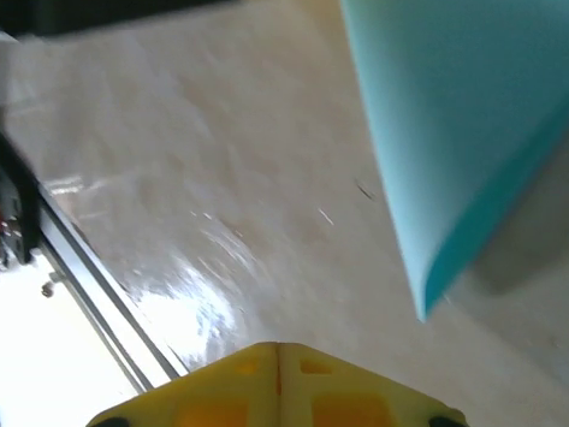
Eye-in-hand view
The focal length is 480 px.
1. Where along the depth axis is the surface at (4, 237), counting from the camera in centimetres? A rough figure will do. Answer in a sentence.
The camera is 35 cm from the surface at (4, 237).
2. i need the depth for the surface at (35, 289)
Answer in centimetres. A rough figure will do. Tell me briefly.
36 cm from the camera.
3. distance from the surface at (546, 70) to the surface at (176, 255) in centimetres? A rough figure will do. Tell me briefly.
About 15 cm apart.
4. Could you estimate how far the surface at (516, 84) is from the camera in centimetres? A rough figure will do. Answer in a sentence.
It's 9 cm away.
